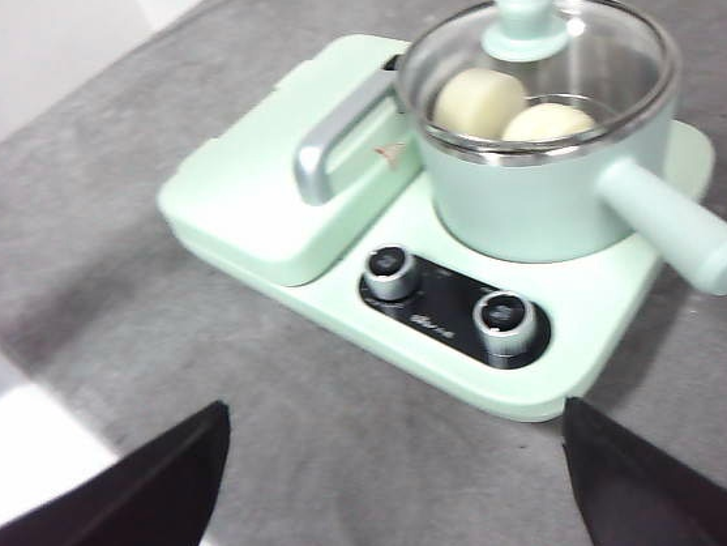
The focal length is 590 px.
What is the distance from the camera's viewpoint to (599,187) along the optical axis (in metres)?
0.315

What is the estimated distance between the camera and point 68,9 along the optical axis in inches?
55.36

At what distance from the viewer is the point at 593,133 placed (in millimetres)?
296

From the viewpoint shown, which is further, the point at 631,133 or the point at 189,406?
the point at 189,406

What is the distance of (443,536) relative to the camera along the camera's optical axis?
1.076 feet

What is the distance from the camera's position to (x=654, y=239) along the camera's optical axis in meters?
0.287

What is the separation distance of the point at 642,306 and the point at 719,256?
0.448ft

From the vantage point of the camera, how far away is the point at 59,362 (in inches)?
20.04

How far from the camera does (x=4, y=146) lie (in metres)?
0.806

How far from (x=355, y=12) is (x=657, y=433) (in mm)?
666

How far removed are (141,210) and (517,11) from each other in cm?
44.8

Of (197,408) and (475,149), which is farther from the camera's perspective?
(197,408)

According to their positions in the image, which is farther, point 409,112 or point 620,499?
point 409,112

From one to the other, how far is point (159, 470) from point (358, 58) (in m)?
0.482

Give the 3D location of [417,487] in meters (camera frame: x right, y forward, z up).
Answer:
(0.032, 0.350, -0.129)

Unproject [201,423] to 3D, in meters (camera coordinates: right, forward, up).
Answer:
(-0.030, 0.111, -0.028)

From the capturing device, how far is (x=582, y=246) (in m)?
0.351
